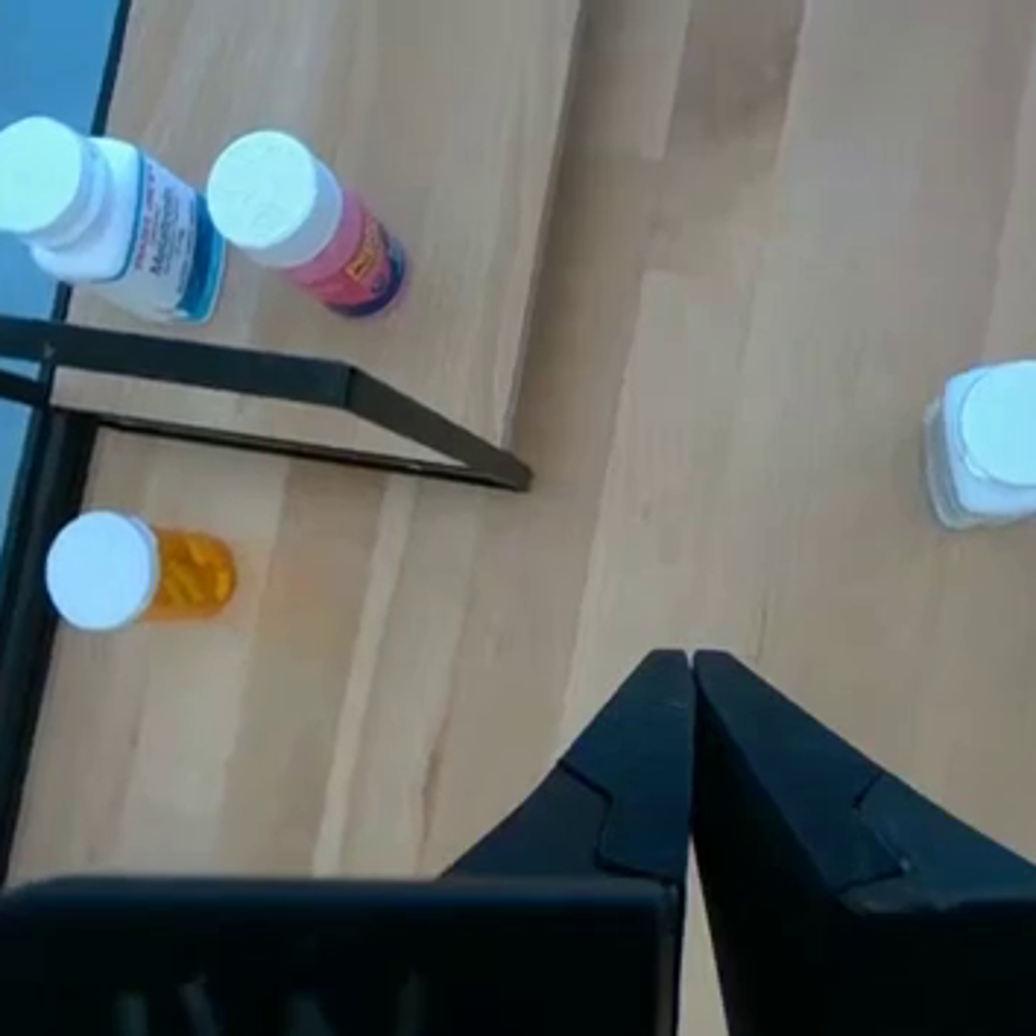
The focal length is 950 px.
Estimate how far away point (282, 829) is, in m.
0.406
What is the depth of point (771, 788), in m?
0.071
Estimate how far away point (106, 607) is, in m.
0.360
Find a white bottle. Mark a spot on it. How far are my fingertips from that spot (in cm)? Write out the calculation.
Where the fingertips would meet: at (688, 701), depth ≈ 11.0 cm
White bottle: at (109, 220), depth ≈ 31.8 cm
Forward = object depth − fingertip depth = 31.8 − 11.0 = 20.8 cm
Right of the fingertips ≈ -17.6 cm
Down from the fingertips ≈ -12.6 cm
Straight-line distance = √(forward² + right² + down²) = √(20.8² + (-17.6)² + (-12.6)²) = 30.0 cm
